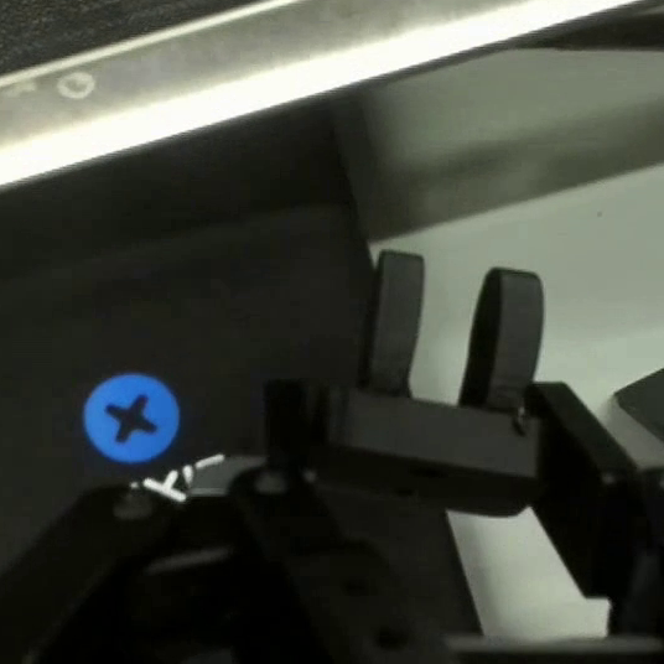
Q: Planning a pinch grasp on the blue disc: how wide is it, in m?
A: 0.021 m.
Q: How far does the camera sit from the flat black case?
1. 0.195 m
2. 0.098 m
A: 1. 0.195 m
